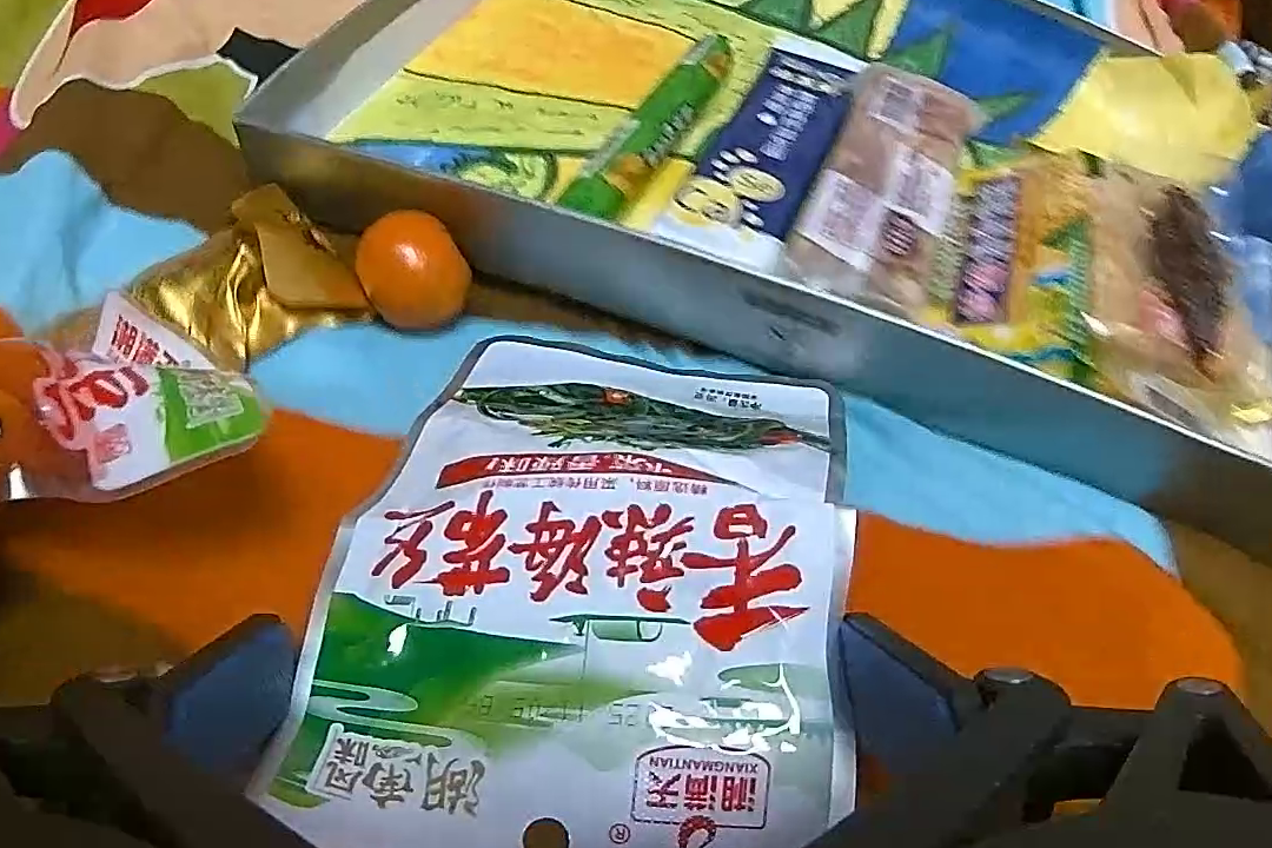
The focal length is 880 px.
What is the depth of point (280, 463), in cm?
18.3
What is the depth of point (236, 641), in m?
0.111
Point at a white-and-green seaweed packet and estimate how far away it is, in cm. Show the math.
Position in the image: (587, 583)
Opposite edges: (317, 598), (841, 618)
Apparent size = sqrt((841 - 317)^2 + (618 - 598)^2) = 524 px
Actual size ≈ 7.9 cm
Depth = focal length * actual size / apparent size = 880 * 7.9 / 524 = 13.3 cm
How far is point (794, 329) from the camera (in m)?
0.212
